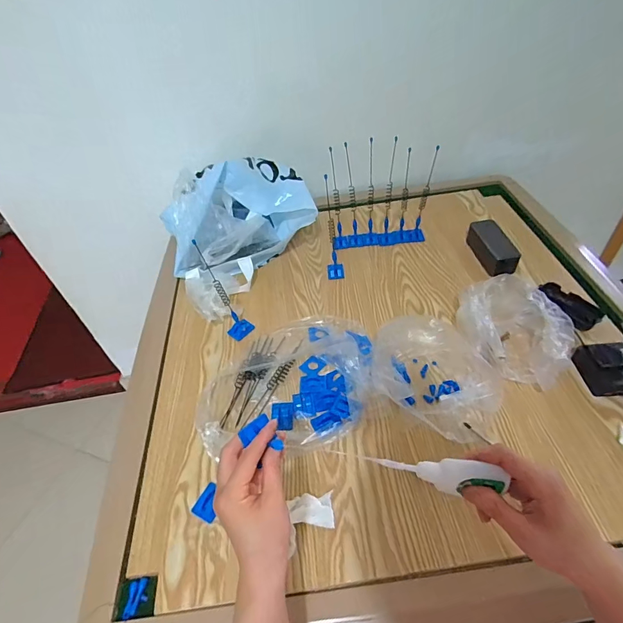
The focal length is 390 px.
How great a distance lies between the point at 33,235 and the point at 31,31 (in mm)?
524

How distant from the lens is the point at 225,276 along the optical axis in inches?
32.22

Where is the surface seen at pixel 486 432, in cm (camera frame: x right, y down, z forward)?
(25.7, 17.8, 57.3)

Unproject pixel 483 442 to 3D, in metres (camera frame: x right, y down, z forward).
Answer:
(0.249, 0.191, 0.566)

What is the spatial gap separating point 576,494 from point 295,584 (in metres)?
0.379

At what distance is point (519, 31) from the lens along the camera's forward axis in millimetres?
1252

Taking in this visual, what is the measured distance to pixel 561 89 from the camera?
125.3cm

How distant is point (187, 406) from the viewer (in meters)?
0.646

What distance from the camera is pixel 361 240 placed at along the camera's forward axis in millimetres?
904

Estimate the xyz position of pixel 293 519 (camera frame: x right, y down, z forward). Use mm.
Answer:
(-23, 270, 505)

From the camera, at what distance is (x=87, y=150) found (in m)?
1.057

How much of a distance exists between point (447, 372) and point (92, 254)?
1.123 metres

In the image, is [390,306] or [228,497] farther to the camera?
[390,306]

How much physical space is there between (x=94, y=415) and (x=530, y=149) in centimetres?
225.1

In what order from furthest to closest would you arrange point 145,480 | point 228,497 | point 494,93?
1. point 494,93
2. point 145,480
3. point 228,497

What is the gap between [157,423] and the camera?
0.634m

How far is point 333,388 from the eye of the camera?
64.9cm

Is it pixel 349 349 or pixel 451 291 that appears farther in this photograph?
pixel 451 291

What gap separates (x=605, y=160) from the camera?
1.234 m

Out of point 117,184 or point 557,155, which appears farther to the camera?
point 557,155

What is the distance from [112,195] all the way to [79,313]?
423mm

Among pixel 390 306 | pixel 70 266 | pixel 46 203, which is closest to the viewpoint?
pixel 390 306

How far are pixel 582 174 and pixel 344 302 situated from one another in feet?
3.520
